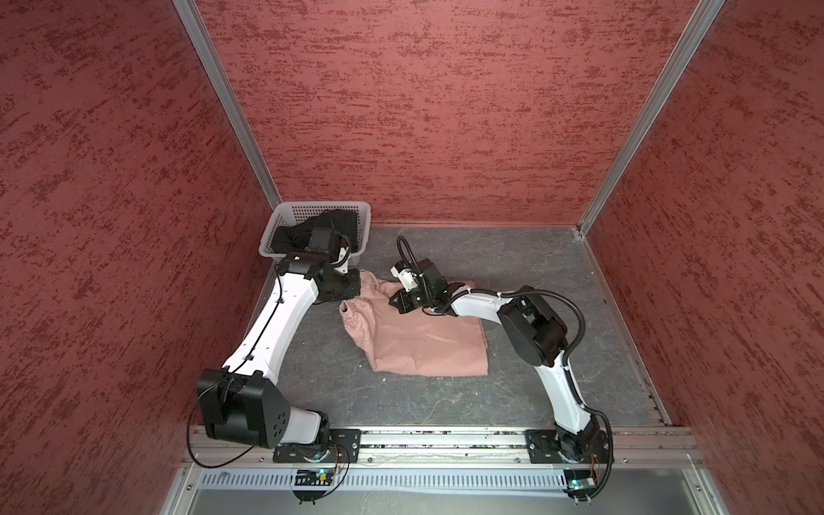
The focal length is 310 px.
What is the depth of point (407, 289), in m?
0.89
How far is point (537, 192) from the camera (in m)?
1.14
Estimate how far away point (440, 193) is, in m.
1.14
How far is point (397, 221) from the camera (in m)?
1.28
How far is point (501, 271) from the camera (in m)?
1.10
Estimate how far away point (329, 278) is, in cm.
60.0
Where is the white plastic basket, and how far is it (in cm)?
(286, 214), 116.5 cm
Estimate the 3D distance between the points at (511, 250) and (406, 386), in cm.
62.1
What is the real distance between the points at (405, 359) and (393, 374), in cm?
6.1
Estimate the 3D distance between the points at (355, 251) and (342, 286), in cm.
32.9
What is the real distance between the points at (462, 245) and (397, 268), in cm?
35.9
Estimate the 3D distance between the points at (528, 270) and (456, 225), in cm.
34.1
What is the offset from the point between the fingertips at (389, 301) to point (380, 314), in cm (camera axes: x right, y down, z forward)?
-2.5, 3.7, -2.2
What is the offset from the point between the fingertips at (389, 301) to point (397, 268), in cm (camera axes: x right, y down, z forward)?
2.8, -10.6, -5.2
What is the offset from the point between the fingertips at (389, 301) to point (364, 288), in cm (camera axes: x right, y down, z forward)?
-5.6, -5.3, -12.5
